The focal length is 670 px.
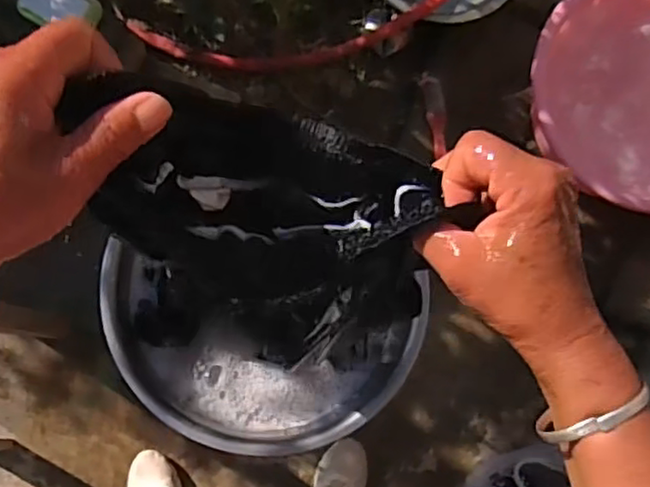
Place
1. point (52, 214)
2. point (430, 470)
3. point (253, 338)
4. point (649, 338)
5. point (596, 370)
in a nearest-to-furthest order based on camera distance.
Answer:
1. point (52, 214)
2. point (596, 370)
3. point (253, 338)
4. point (430, 470)
5. point (649, 338)

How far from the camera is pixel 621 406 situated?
309 millimetres

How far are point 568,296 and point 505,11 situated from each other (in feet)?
3.997

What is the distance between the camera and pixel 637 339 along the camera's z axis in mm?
1372

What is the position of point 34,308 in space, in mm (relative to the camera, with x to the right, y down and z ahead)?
(-529, 121, 1210)

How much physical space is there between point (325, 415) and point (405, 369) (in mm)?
111

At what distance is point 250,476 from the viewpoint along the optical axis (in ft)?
3.921

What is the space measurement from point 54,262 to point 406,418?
28.21 inches

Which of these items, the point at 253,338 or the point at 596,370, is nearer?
the point at 596,370

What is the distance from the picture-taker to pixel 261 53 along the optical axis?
1.288 meters

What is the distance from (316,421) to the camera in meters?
0.777

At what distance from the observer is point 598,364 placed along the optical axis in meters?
0.310

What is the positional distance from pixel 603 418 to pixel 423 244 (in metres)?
0.118

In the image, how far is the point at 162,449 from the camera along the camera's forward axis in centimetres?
118.5

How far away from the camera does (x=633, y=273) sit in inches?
53.55

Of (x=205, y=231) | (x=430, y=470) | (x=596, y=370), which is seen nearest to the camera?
(x=596, y=370)

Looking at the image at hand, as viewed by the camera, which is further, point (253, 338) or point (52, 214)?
point (253, 338)

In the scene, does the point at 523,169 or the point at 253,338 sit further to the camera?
the point at 253,338

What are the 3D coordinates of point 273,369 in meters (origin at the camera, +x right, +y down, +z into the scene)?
(-0.061, 0.153, 0.791)

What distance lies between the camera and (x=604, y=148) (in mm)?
1274

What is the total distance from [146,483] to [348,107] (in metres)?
0.819

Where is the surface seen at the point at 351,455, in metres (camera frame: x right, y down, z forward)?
(0.047, 0.387, 1.185)

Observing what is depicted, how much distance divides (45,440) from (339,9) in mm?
996
